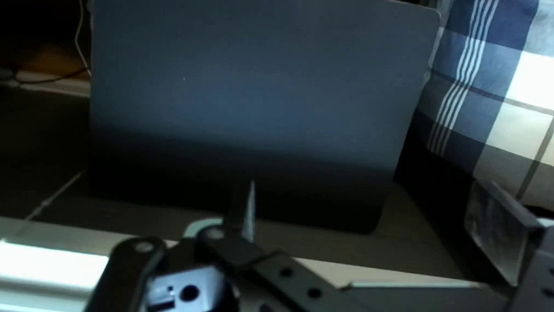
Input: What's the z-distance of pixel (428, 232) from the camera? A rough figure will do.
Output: 0.73 m
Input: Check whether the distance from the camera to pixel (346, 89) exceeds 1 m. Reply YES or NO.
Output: NO
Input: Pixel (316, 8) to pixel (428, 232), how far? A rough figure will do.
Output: 0.45 m
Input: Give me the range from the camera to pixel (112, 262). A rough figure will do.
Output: 0.10 m
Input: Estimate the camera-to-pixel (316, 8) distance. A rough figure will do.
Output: 0.55 m
